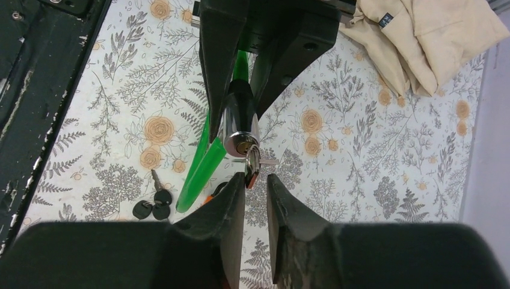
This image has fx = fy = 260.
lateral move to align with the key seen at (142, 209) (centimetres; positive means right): -15
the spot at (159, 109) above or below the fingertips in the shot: above
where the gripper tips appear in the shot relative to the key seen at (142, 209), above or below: above
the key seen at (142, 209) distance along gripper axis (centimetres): 8
